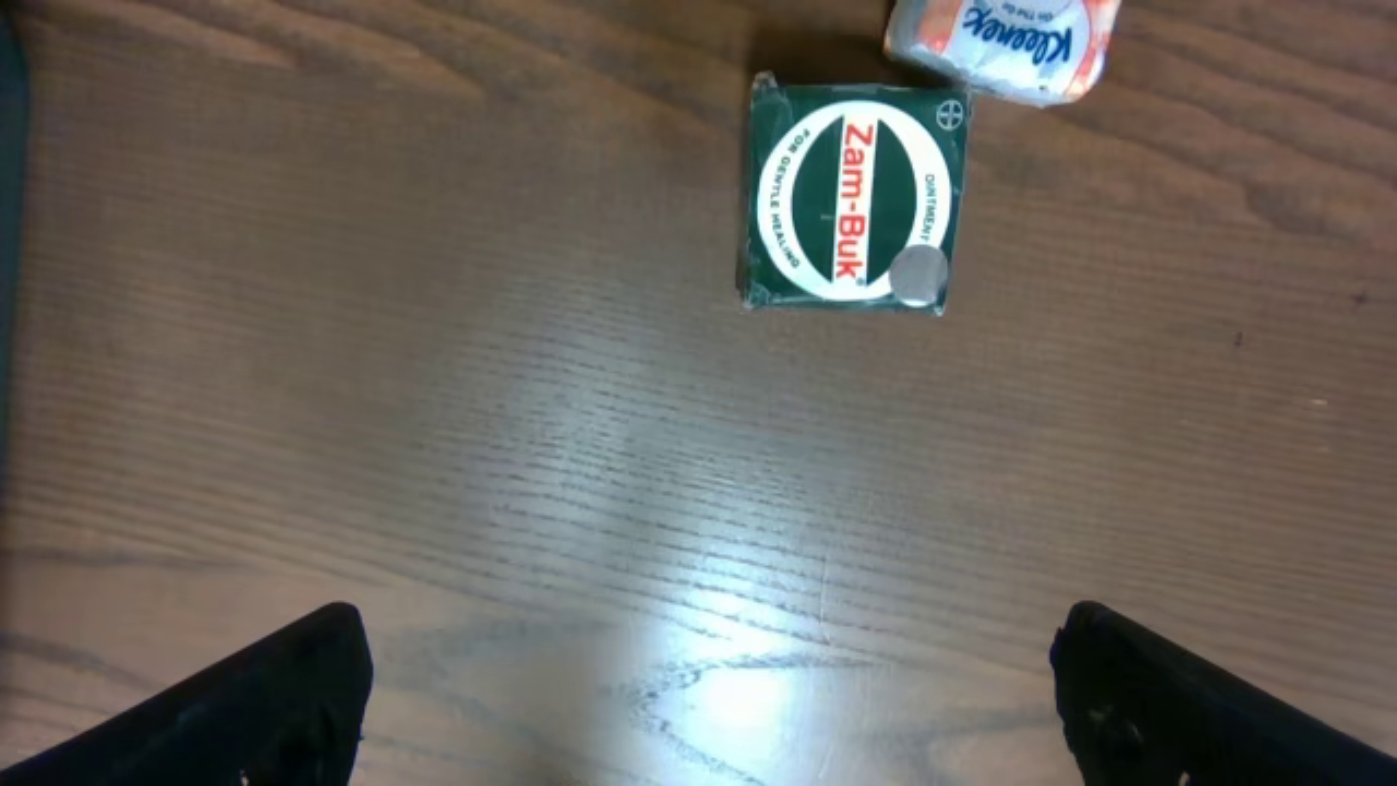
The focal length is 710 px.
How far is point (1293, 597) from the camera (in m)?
0.262
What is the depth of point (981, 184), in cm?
22.3
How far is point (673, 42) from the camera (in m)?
0.213
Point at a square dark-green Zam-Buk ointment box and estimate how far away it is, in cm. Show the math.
Location: (856, 145)
Edge pixels: (844, 307), (862, 85)
Size in pixels = sqrt((862 - 844)^2 + (307 - 85)^2) = 223 px
True size: about 6.1 cm
Depth = focal length * true size / size in pixels = 710 * 6.1 / 223 = 19.4 cm
